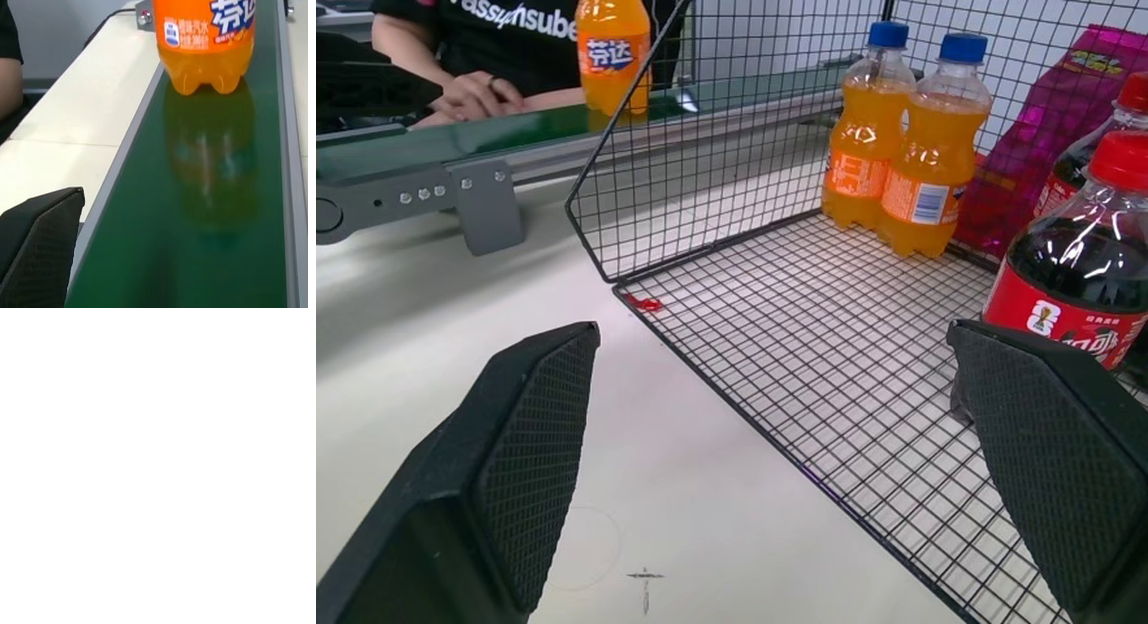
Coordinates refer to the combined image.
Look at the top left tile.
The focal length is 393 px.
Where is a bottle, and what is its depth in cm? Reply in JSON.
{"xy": [204, 8], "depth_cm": 21.6}
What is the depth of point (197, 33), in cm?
22.4
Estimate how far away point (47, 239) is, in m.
0.078
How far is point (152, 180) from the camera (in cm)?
19.2
